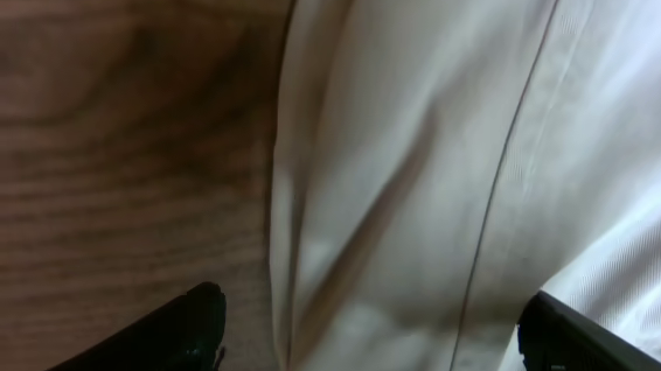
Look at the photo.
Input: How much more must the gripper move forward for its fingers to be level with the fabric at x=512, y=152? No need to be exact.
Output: ~4 cm
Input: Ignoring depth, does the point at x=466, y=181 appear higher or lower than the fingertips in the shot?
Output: Higher
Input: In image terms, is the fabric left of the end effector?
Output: No
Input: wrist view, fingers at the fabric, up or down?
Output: Up
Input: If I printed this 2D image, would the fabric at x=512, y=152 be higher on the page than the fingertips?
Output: Yes
